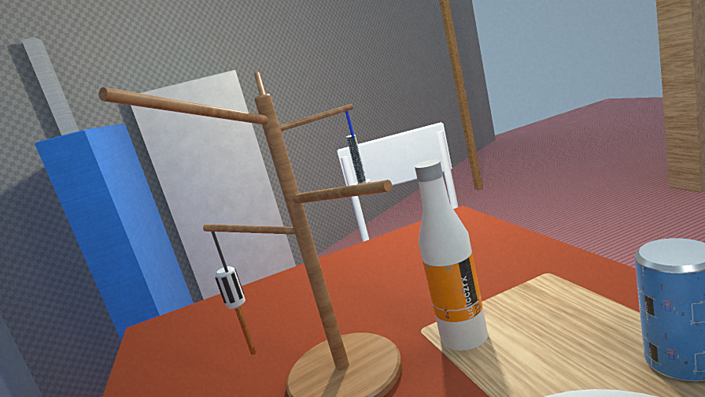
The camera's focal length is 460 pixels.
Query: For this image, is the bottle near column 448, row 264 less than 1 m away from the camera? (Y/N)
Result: Y
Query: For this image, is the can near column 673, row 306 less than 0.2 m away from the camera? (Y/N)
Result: N
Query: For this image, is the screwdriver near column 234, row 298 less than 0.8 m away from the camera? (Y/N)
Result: Y
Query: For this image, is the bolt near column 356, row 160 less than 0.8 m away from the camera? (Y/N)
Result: Y
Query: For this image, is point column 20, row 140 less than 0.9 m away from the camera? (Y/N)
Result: N
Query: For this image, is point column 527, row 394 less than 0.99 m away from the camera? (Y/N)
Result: Y
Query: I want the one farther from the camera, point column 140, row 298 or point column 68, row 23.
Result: Point column 68, row 23
